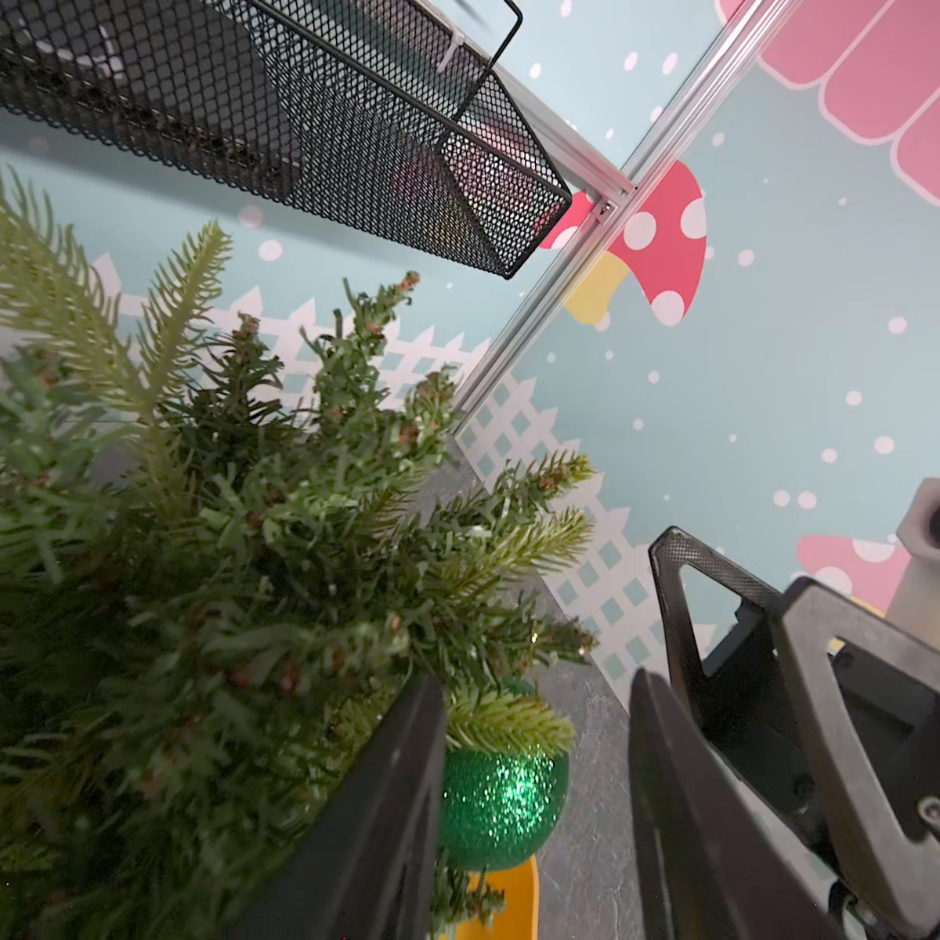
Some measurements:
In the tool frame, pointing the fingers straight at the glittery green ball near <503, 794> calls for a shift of 0.8 cm to the left and 7.1 cm down.
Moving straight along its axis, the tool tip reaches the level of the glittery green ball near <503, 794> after 3.7 cm.
